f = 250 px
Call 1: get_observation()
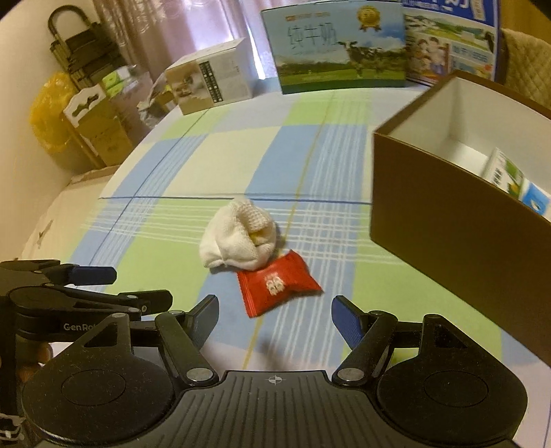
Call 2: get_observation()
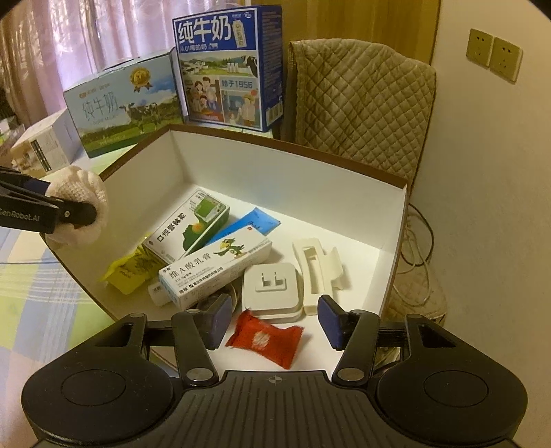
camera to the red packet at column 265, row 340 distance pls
~0.23 m
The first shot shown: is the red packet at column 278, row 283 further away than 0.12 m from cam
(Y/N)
Y
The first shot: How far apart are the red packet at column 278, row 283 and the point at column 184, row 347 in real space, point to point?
~0.15 m
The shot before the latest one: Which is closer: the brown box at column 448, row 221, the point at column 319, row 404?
the point at column 319, row 404
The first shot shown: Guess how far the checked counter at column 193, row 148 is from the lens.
~0.44 m
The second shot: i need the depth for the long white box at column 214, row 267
~0.25 m
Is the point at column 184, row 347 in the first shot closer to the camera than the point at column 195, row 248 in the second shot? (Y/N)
Y
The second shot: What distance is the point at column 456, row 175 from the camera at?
~0.54 m
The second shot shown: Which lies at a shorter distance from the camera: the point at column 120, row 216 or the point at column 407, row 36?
the point at column 120, row 216
